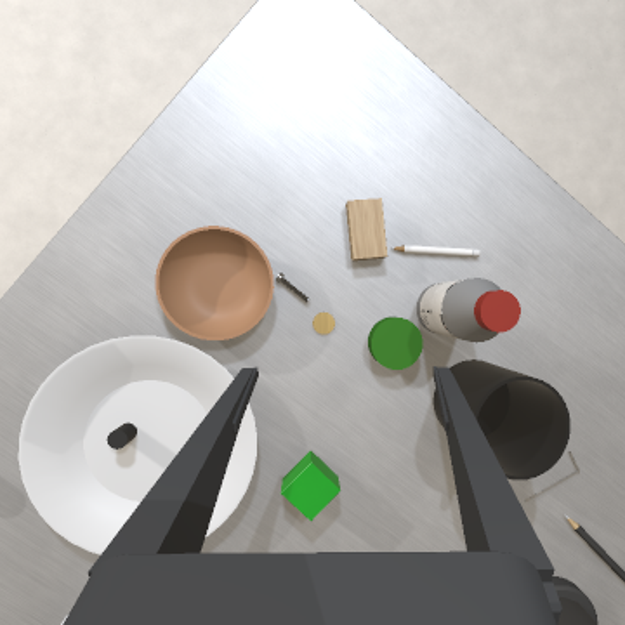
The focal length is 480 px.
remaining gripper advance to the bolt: 0.274m
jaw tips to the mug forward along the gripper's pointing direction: 0.234m
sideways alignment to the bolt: left 0.076m
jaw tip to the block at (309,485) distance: 0.292m
